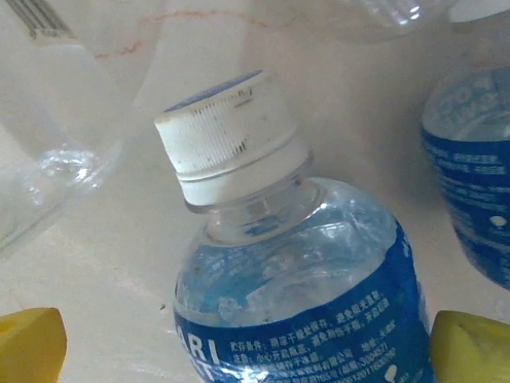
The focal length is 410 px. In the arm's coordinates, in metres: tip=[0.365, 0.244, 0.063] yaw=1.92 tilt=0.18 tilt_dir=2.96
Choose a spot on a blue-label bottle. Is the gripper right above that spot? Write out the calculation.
Blue-label bottle: pixel (297, 288)
Going straight down, the gripper lands at: (247, 328)
Error right in the picture ~ 0.009 m
Error up in the picture ~ 0.017 m
Picture right, in the arm's axes = (cos(yaw), sin(yaw)) = (cos(1.92), sin(1.92)) = (-0.342, 0.940)
Picture up, in the arm's axes = (-sin(yaw), cos(yaw)) = (-0.940, -0.342)
Move = error right * picture right + error up * picture up = 0.009 * (-0.342, 0.940) + 0.017 * (-0.940, -0.342) = (-0.019, 0.003) m
Target = tip + move = (0.365, 0.244) + (-0.019, 0.003) = (0.346, 0.247) m
Length of the move = sqrt((-0.019)**2 + 0.003**2) = 0.019 m
Lined up (within 0.02 m)? 0.019 < 0.02, so yes
